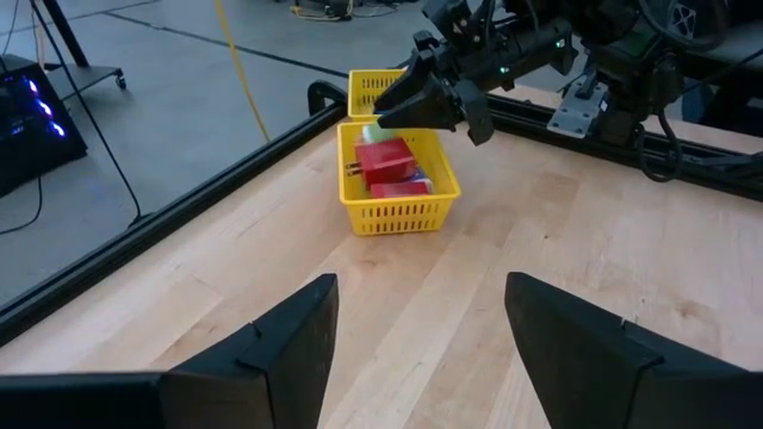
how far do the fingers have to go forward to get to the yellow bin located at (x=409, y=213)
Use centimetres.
about 25.5 cm
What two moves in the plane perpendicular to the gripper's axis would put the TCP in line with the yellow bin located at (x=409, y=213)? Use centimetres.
right 1.3 cm, down 6.7 cm
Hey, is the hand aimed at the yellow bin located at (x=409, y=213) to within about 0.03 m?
nope
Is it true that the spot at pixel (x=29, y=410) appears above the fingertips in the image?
nope
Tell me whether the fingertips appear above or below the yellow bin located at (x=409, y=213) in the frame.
below
